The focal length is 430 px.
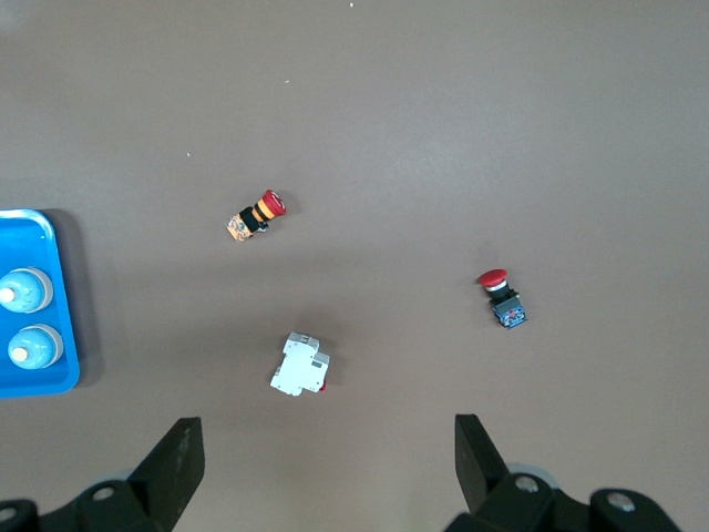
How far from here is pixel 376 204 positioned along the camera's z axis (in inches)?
23.25

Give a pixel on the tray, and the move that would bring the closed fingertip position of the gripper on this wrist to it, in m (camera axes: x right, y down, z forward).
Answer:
(45,382), offset (-0.441, 0.107, 0.453)

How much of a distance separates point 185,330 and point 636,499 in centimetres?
61.7

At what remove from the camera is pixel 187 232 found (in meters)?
0.602

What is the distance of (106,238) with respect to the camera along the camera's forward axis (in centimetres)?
60.6

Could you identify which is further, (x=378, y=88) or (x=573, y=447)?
(x=573, y=447)

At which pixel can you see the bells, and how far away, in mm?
[22, 295], 578 mm

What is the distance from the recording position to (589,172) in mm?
578

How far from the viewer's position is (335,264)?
1.984 ft

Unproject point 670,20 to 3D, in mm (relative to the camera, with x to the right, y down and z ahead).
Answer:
(402, -317, 546)

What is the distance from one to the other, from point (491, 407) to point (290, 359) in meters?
0.304

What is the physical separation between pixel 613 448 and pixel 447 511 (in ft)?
0.883

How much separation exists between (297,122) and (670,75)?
494 millimetres

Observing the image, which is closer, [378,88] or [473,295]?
[378,88]

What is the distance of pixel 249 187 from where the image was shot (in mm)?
591

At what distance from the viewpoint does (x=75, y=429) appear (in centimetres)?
65.2

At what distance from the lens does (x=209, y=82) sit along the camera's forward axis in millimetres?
570

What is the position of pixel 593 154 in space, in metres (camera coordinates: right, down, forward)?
(0.319, -0.153, 0.574)

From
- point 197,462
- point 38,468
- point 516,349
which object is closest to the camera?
point 197,462
